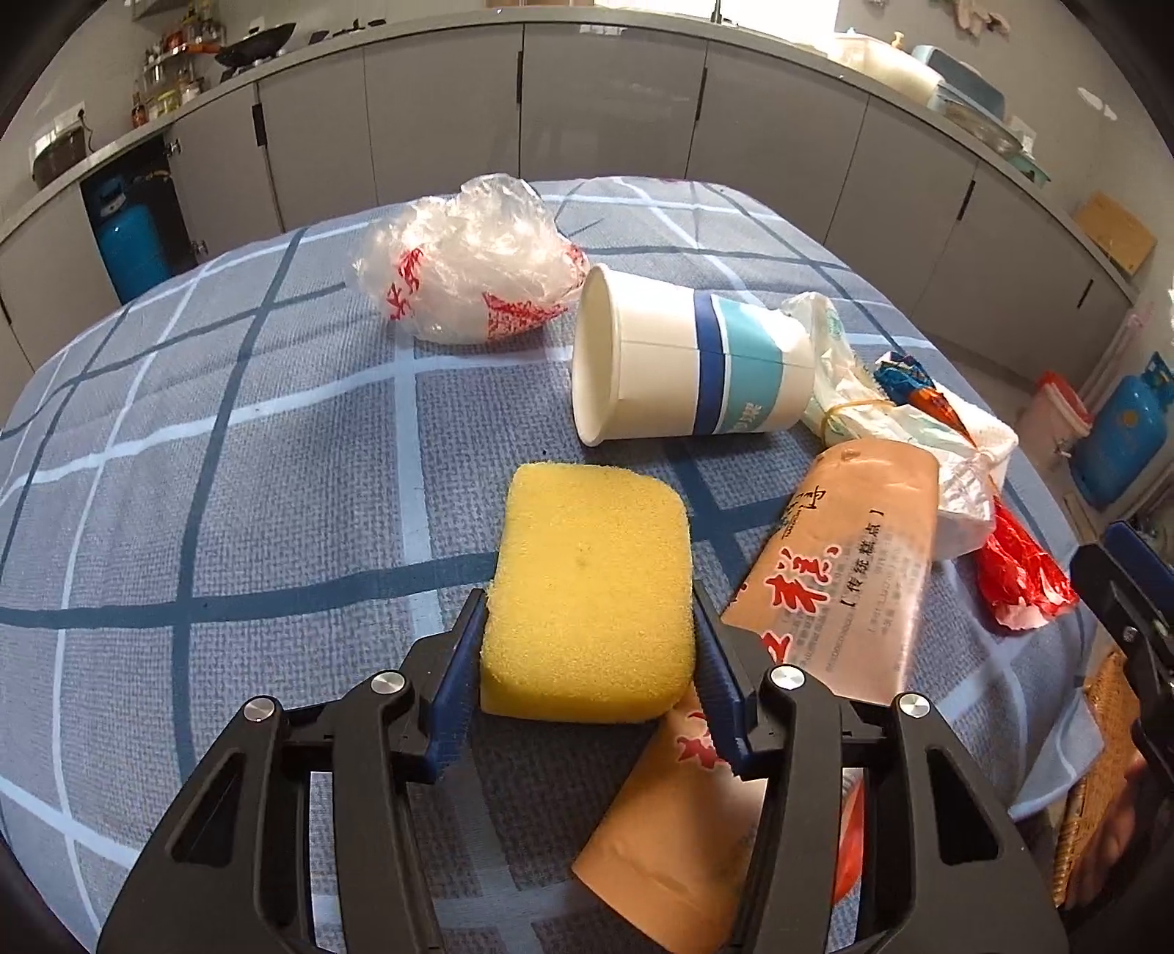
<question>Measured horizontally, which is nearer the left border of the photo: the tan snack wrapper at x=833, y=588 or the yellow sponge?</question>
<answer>The yellow sponge.</answer>
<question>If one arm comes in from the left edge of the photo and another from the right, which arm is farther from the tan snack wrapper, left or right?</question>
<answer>Left.</answer>
